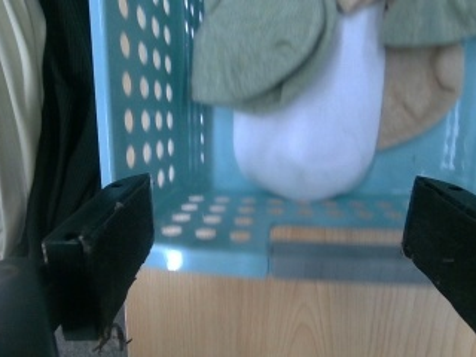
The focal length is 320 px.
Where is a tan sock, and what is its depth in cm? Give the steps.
Position in the image: (420, 85)
Endpoints: (384, 92), (455, 99)
Apparent size = √((455 − 384)² + (99 − 92)²) = 71 px
Real size ≈ 3.7 cm
Depth = focal length × real size / apparent size = 320 × 3.7 / 71 = 16.7 cm
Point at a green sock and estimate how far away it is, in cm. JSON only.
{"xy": [259, 51], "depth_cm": 15.5}
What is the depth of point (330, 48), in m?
0.165
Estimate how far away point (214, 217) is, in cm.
16.0
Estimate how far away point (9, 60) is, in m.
0.196
